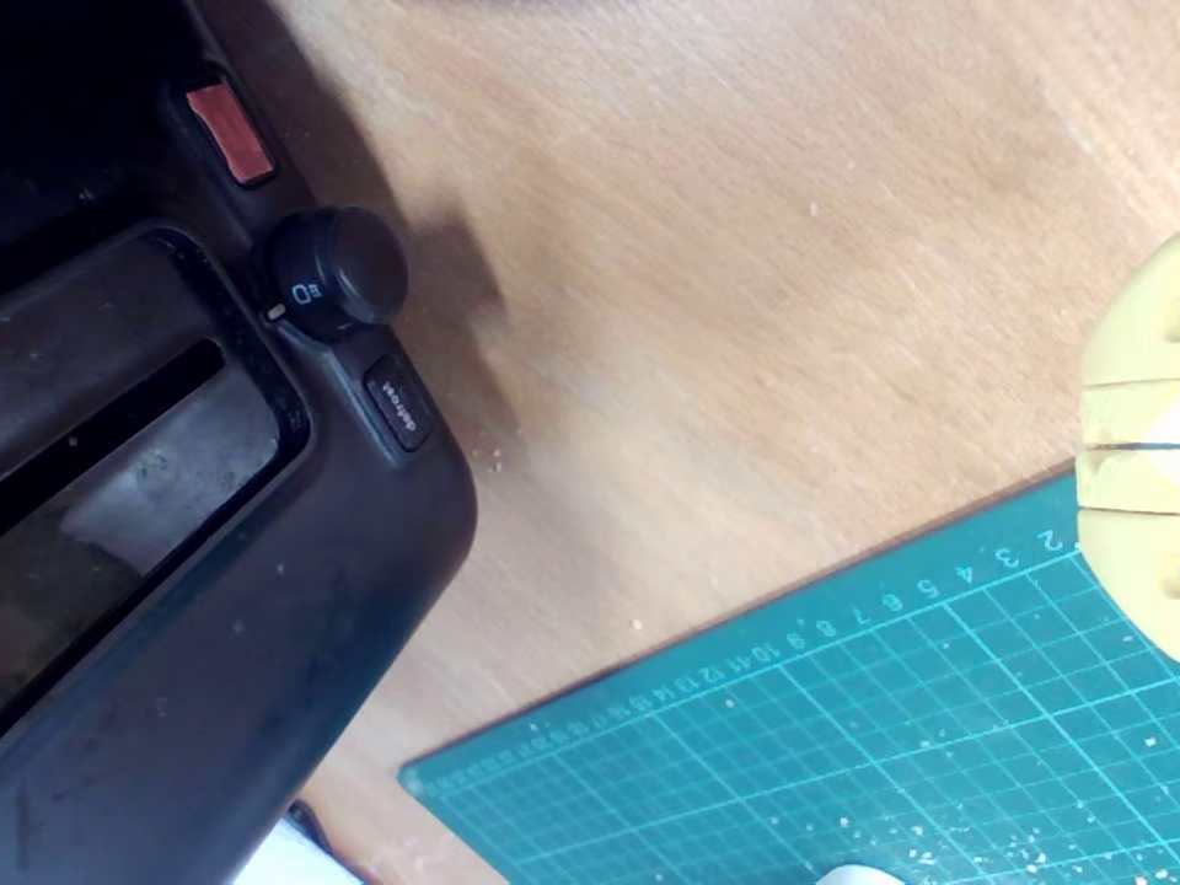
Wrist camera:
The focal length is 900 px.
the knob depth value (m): 0.257
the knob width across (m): 0.039
